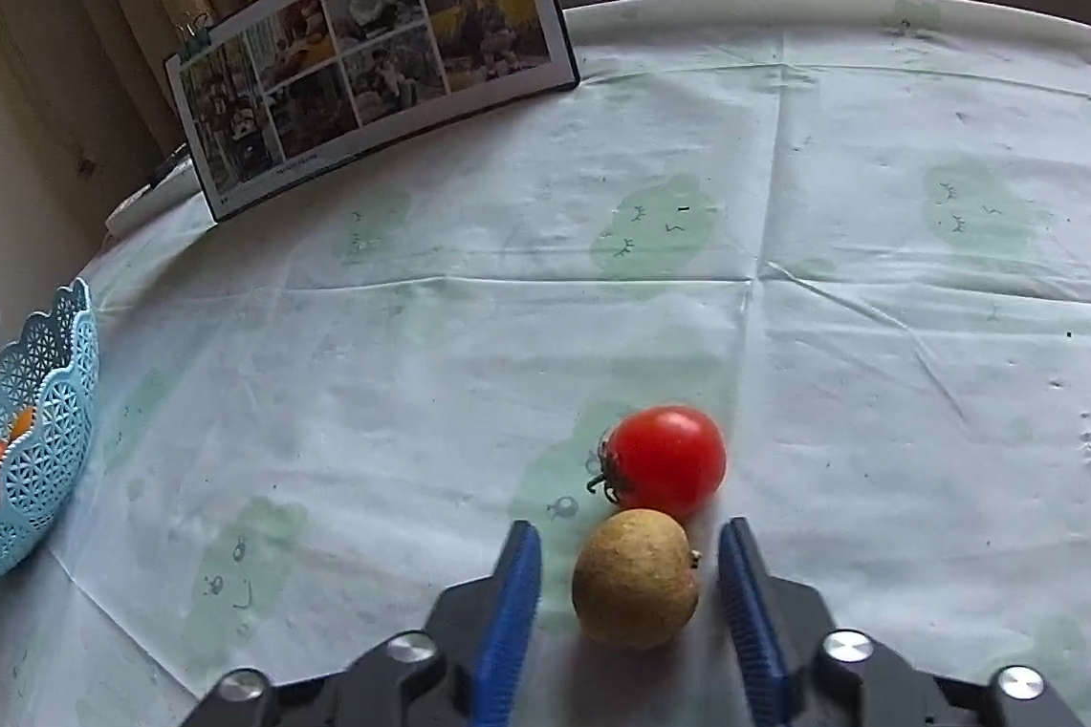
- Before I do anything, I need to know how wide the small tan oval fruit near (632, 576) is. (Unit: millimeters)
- 24 mm.
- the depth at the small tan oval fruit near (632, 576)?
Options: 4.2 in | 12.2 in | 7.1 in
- 4.2 in
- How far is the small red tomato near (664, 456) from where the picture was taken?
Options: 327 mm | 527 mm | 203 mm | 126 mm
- 126 mm
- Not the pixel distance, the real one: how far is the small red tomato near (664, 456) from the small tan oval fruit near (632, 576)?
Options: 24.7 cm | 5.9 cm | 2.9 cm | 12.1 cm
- 2.9 cm
